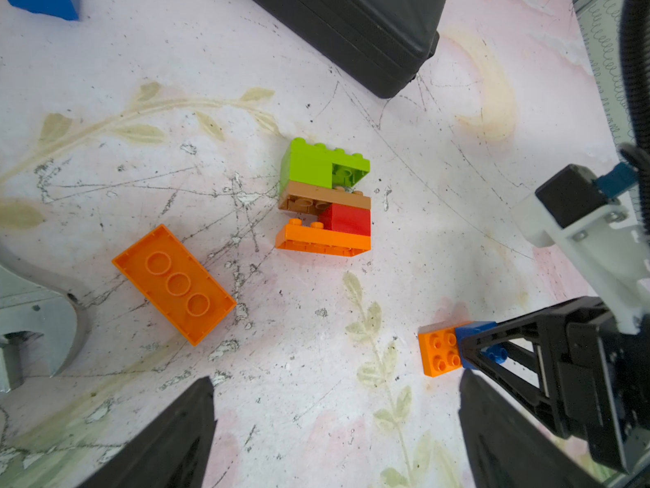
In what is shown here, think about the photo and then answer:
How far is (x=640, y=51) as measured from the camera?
0.107 m

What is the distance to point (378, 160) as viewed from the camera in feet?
0.844

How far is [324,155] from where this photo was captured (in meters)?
0.199

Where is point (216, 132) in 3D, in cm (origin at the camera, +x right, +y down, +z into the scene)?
(-7.9, -7.7, 20.6)

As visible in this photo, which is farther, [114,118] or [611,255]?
[114,118]

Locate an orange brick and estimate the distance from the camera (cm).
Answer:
(174, 282), 16.9 cm

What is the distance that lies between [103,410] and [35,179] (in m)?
0.126

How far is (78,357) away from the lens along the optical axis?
0.513ft

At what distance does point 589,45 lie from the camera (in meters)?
0.548

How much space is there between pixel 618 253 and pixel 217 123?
26.8cm

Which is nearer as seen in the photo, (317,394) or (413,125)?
(317,394)

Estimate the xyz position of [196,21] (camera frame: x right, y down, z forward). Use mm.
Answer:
(-99, -162, 216)

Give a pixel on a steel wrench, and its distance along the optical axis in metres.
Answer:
[13,305], 0.141 metres

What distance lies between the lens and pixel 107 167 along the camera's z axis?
6.97 inches

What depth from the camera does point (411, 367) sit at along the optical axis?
229 millimetres

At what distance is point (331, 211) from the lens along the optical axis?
19.6cm

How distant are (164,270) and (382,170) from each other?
19.0 cm

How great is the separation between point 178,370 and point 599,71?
857 mm

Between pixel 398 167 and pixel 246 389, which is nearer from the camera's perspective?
pixel 246 389
